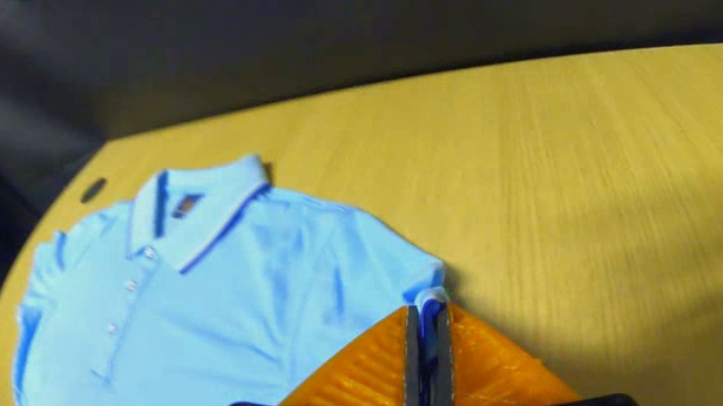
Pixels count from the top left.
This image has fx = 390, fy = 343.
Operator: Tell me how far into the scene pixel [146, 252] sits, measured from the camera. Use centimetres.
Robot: 29.6 centimetres
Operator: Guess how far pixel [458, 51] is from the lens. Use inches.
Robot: 12.0 inches
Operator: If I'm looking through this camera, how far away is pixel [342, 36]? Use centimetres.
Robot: 31.3 centimetres
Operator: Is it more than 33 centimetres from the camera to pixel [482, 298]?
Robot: no
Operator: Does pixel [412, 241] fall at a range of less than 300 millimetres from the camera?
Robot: yes
